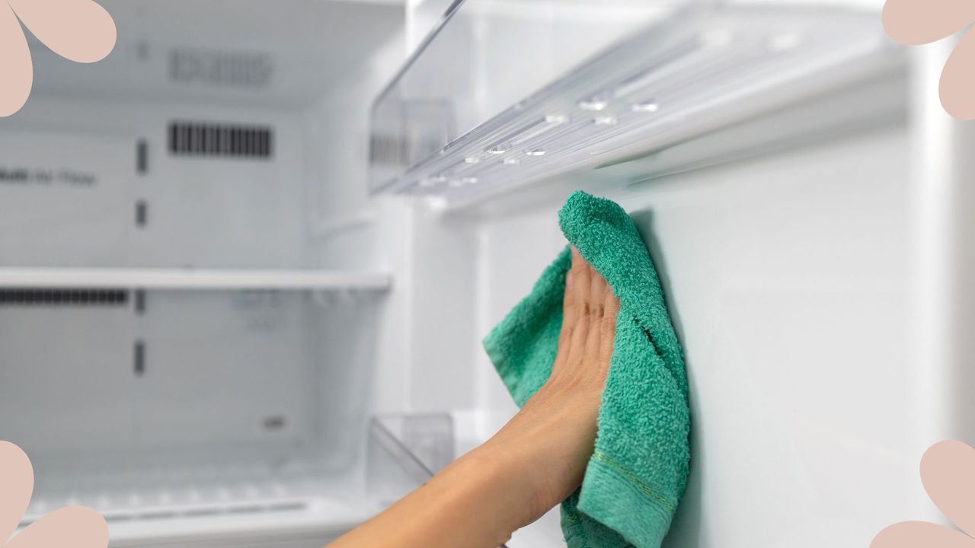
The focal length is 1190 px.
depth of the folded green cloth at column 630, row 388	31in.
point column 964, row 20 camera distance	23in.
point column 832, row 402 range from camera	27in.
camera-to-point column 914, row 62 distance	24in.
3D distance between point column 832, row 402 and point column 914, row 62	8in.
camera-to-point column 935, row 336 distance	23in.
